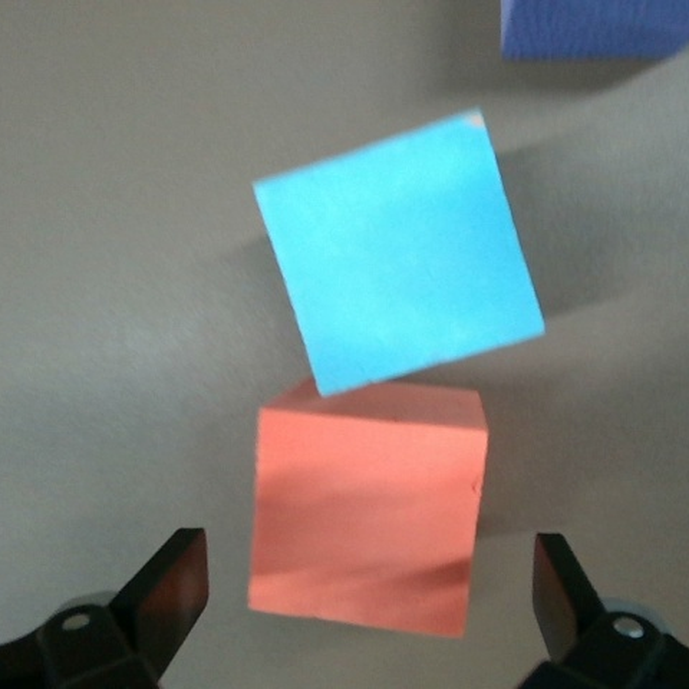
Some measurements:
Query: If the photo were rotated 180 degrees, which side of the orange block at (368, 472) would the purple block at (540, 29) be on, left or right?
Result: left
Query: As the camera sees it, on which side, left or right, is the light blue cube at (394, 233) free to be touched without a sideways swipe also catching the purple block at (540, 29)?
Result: left
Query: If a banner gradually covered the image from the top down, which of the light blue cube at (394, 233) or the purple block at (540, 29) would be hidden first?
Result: the purple block
